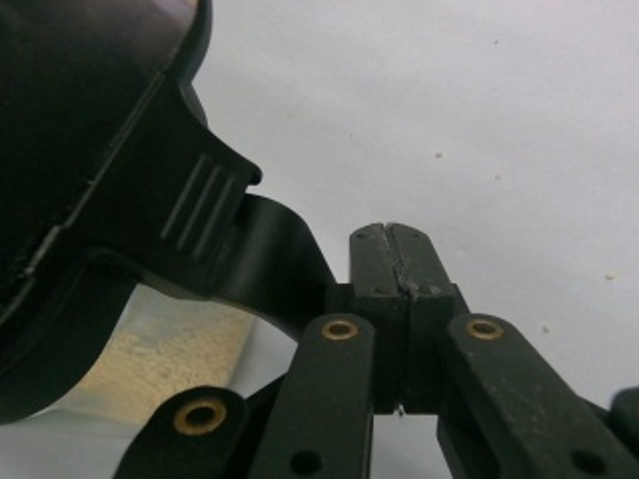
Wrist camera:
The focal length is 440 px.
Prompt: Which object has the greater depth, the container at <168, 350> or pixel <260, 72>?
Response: It's pixel <260, 72>.

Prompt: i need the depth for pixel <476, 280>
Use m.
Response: That's 0.136 m.

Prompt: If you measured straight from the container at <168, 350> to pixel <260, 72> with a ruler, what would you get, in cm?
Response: 12.1 cm or so.

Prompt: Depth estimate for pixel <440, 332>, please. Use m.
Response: 0.075 m from the camera.

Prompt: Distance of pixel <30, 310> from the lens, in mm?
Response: Maybe 64 mm.

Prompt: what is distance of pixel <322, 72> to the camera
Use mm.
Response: Its depth is about 186 mm.

